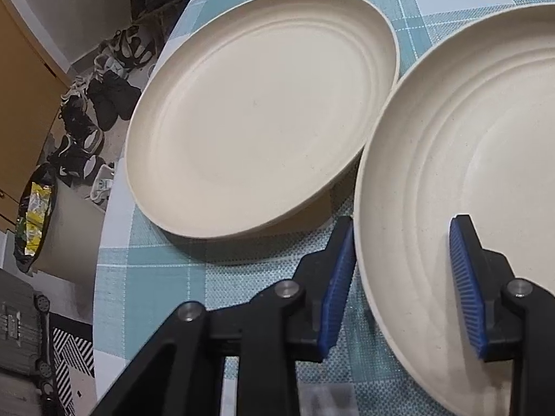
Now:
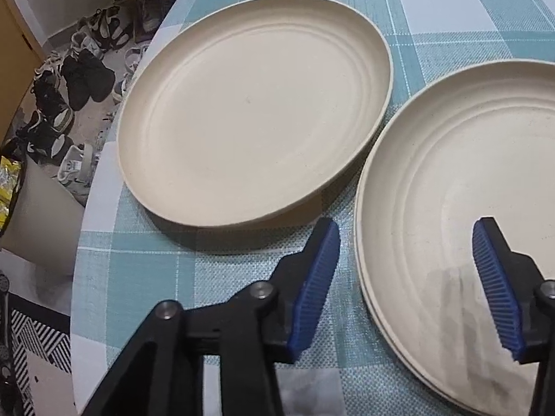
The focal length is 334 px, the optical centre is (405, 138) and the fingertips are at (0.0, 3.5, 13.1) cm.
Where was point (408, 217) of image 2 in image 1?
[422, 213]
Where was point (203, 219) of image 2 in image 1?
[211, 229]
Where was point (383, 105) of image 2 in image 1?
[389, 92]
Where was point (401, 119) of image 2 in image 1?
[402, 93]
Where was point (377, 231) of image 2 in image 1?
[383, 228]
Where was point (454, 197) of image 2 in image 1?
[474, 178]
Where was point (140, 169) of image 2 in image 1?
[149, 183]
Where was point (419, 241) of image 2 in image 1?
[434, 234]
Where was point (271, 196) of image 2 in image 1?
[276, 200]
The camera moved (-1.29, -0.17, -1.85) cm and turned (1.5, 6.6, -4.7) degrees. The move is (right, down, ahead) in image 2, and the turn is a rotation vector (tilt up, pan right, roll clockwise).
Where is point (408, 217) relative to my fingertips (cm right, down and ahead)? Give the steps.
Match in image 1: (422, 213)
Lens distortion: small
With the camera's turn undone = (422, 213) rotated by (-1.5, -6.6, 4.7) degrees = (377, 222)
Shift in x = 377 - 408 = -31 px
Pixels from centre = 377 - 405 = -28 px
Depth = (focal length * move right - pixels from centre * move ahead) / shift = (334 * (-1.29) - (-28) * (-1.85)) / (-31) = (-430.86 - 51.8) / (-31) = -482.66 / (-31) = 15.6 cm
Right of the camera = (x - centre x) * depth / focal length = (408 - 405) * 15.6 / 334 = 0.1 cm
Down from the camera = (y - centre y) * depth / focal length = (217 - 138) * 15.6 / 334 = 3.7 cm
From the fingertips = (right, down, depth) - fingertips = (0.1, 3.7, 15.6) - (0.0, 3.5, 13.1) = (0.1, 0.2, 2.5) cm
Between the fingers? no
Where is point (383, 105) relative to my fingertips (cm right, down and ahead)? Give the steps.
Match in image 1: (389, 92)
Lens distortion: small
With the camera's turn undone = (389, 92) rotated by (-1.5, -6.6, 4.7) degrees = (354, 98)
Shift in x = 354 - 383 = -29 px
Pixels from centre = 354 - 405 = -51 px
Depth = (focal length * move right - pixels from centre * move ahead) / shift = (334 * (-1.29) - (-51) * (-1.85)) / (-29) = (-430.86 - 94.35) / (-29) = -525.21 / (-29) = 18.1 cm
Right of the camera = (x - centre x) * depth / focal length = (383 - 405) * 18.1 / 334 = -1.2 cm
Down from the camera = (y - centre y) * depth / focal length = (105 - 138) * 18.1 / 334 = -1.8 cm
From the fingertips = (right, down, depth) - fingertips = (-1.2, -1.8, 18.1) - (0.0, 3.5, 13.1) = (-1.2, -5.3, 5.0) cm
Between the fingers? no
